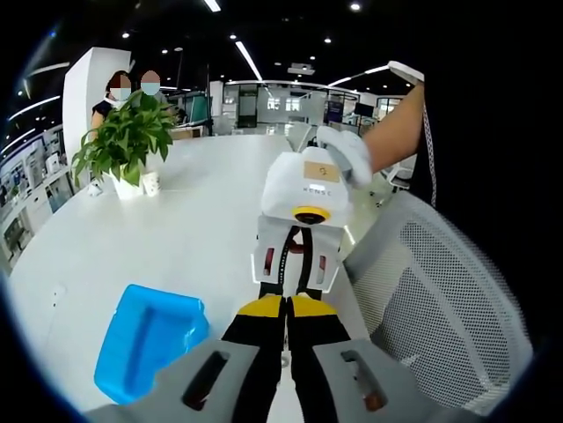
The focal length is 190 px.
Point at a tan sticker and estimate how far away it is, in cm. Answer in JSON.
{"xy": [315, 171], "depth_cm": 12.2}
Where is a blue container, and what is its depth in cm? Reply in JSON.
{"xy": [157, 325], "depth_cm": 17.3}
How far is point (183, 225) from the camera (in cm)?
38.0
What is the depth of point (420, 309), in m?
0.17
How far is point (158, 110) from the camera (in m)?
0.40
